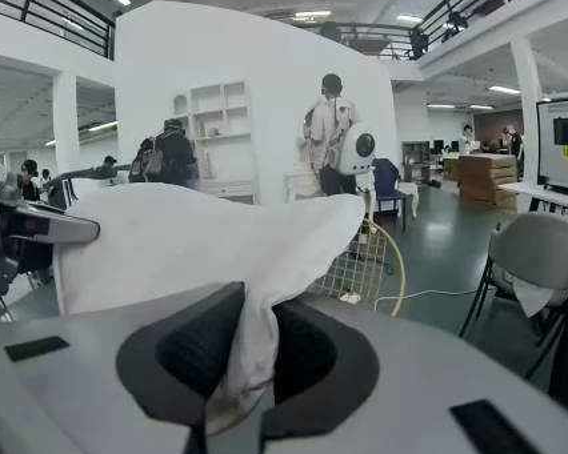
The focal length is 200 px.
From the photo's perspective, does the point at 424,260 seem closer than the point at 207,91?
Yes

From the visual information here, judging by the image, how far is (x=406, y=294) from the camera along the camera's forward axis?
1.34 metres

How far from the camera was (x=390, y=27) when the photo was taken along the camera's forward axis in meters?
2.80

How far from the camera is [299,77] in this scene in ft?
6.74

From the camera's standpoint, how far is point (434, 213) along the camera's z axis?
2621mm

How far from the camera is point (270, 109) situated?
217.8cm

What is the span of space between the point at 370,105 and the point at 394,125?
1.345 ft

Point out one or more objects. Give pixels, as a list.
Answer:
- cloth [251,352]

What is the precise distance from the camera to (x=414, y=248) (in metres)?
1.89

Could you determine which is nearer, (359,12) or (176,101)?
(176,101)

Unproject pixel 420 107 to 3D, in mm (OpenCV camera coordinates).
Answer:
(3663, -2892, 4244)

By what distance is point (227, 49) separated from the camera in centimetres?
186.6

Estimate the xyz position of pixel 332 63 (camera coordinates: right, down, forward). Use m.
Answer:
(0.676, -1.978, 2.000)

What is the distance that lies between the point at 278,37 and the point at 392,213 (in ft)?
9.02

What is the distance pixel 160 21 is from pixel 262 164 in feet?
8.65

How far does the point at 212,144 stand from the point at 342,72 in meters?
1.90

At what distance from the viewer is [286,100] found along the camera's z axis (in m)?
2.15

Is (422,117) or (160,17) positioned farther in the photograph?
(422,117)
